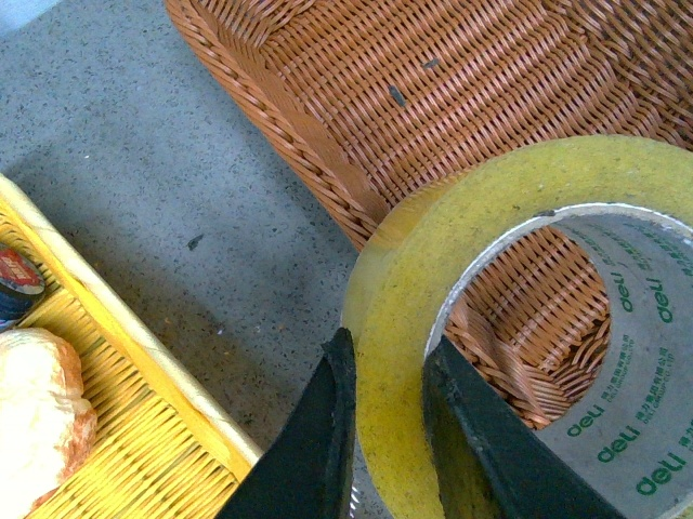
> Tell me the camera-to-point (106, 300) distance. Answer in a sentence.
It's roughly 8.0 inches from the lens.
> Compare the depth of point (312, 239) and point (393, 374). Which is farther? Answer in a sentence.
Point (312, 239) is the more distant one.
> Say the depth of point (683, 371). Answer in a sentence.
It's 4.5 inches away.
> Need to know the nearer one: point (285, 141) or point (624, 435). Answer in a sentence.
That's point (624, 435).
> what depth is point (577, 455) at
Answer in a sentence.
That's 4.9 inches.
